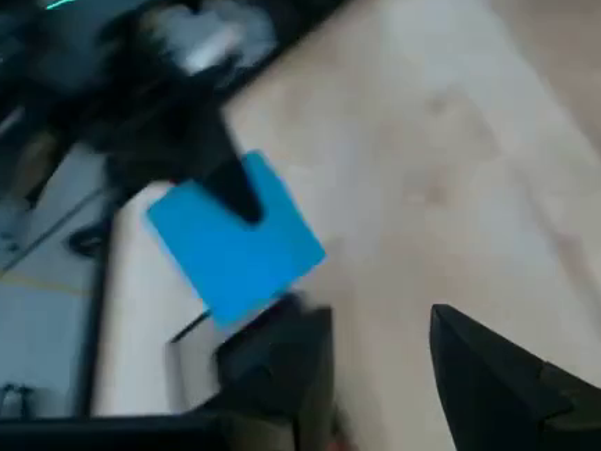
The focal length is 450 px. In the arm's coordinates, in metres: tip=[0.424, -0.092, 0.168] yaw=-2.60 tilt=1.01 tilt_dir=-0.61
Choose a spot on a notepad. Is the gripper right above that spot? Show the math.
Notepad: at (242, 260)
Going straight down, the gripper lands at: (542, 420)
Gap right in the picture ≈ -0.110 m
Gap up in the picture ≈ 0.075 m
Picture right, in the arm's axes = (cos(yaw), sin(yaw)) = (cos(-2.60), sin(-2.60)) = (-0.857, -0.516)
Picture up, in the arm's axes = (-sin(yaw), cos(yaw)) = (0.516, -0.857)
Move = gap right · picture right + gap up · picture up = -0.110 · (-0.857, -0.516) + 0.075 · (0.516, -0.857) = (0.133, -0.008) m
Target = tip + move = (0.424, -0.092) + (0.133, -0.008) = (0.557, -0.100) m
Distance to move = √(0.133² + (-0.008)²) = 0.133 m
Lined up (within 0.02 m)? 0.133 ≥ 0.02, so no
